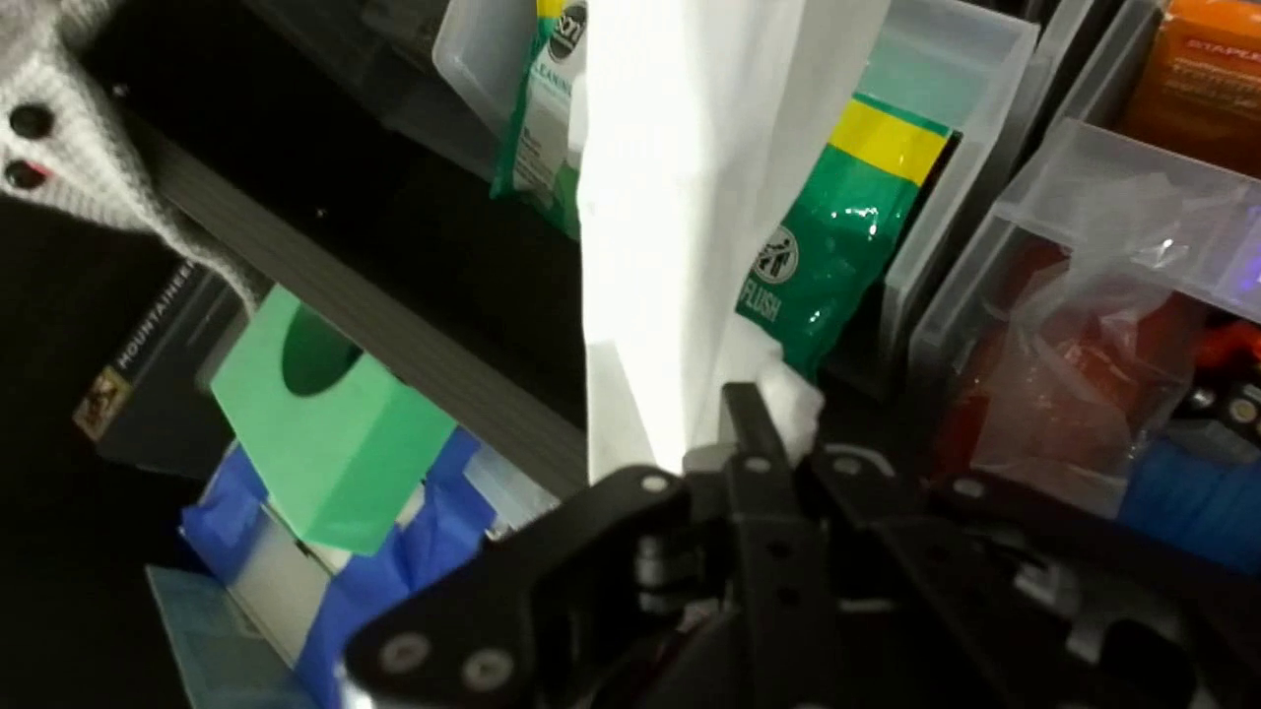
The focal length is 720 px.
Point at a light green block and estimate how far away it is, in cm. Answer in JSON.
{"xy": [343, 436], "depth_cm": 30.2}
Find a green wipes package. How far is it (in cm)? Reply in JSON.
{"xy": [829, 249], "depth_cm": 34.8}
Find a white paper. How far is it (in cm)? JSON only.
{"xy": [720, 75], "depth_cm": 16.0}
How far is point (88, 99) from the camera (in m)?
0.357
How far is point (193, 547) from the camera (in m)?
0.452
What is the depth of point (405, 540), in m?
0.378
